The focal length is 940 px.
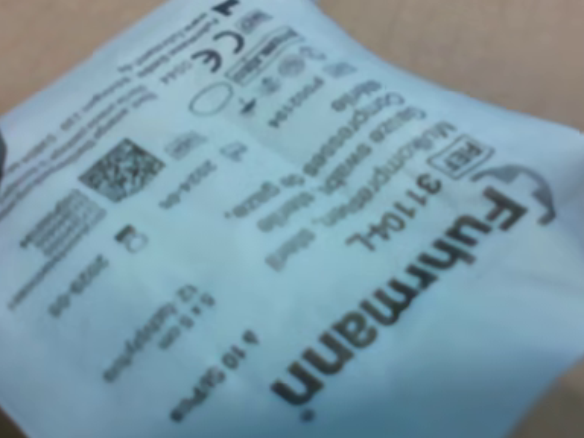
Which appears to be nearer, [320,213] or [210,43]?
[320,213]

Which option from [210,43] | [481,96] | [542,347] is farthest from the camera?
[481,96]

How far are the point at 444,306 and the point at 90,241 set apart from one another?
0.138ft

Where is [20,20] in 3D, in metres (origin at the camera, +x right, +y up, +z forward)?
(-0.051, 0.037, 0.181)

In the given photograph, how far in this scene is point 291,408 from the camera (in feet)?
0.308

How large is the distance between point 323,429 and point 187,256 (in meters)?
0.026

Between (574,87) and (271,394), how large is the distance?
4.37 inches

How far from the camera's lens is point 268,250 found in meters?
0.104

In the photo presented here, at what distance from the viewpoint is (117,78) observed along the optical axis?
12.5 centimetres

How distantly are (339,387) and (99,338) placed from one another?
1.09 inches

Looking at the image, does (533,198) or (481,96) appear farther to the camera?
(481,96)

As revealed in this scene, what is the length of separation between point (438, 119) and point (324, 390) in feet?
0.121

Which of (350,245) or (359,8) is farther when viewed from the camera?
(359,8)

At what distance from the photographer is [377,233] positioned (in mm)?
103

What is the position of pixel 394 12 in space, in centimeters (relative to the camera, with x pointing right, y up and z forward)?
(2.1, 4.2, 19.4)

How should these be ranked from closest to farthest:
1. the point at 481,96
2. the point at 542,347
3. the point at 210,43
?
the point at 542,347, the point at 210,43, the point at 481,96

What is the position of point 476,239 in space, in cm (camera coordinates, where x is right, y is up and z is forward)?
(2.0, -0.2, 10.1)

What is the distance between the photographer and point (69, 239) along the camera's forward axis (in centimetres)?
11.1

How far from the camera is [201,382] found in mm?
97

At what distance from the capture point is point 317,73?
0.391 feet

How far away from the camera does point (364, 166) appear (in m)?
0.109

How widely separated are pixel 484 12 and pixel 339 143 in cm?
9.7

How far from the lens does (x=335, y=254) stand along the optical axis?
0.334ft
